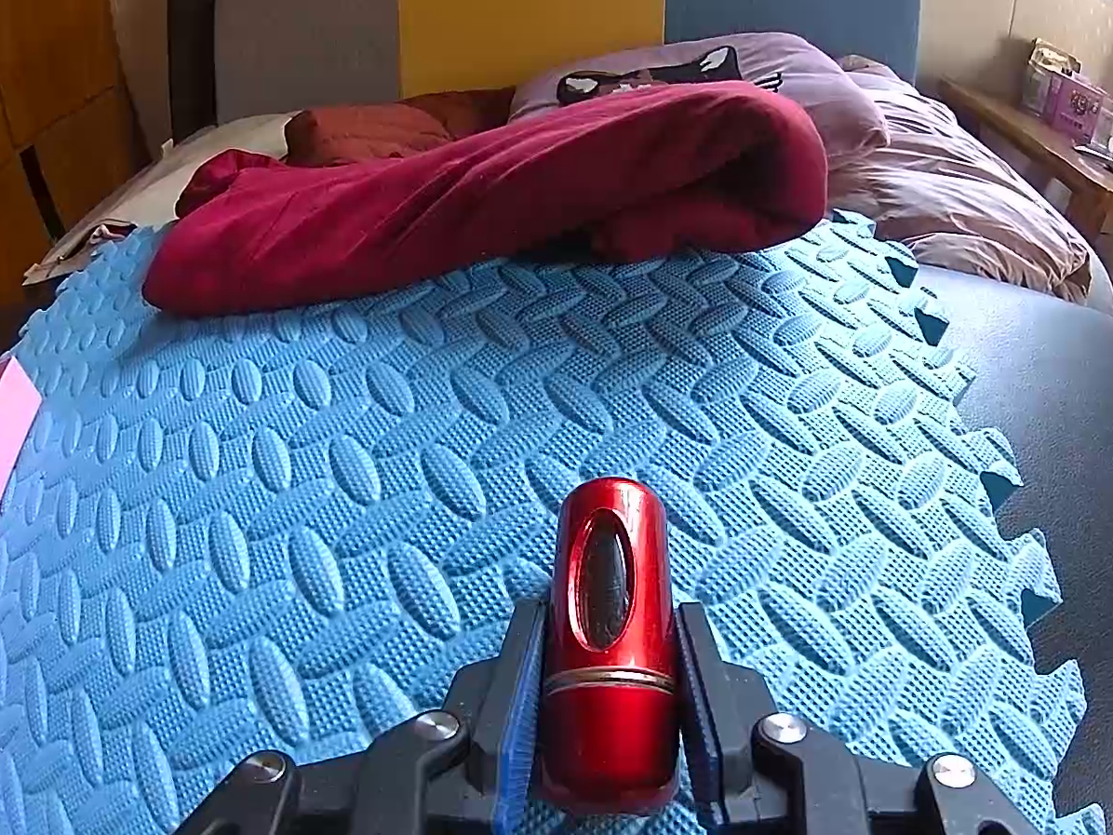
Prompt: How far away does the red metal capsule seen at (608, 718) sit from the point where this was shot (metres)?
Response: 0.095 metres.

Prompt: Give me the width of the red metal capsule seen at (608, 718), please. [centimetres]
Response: 2.5 centimetres.

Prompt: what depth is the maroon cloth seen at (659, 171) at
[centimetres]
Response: 18.8 centimetres.

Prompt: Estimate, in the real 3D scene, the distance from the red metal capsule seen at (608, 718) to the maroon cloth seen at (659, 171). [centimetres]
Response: 17.9 centimetres.

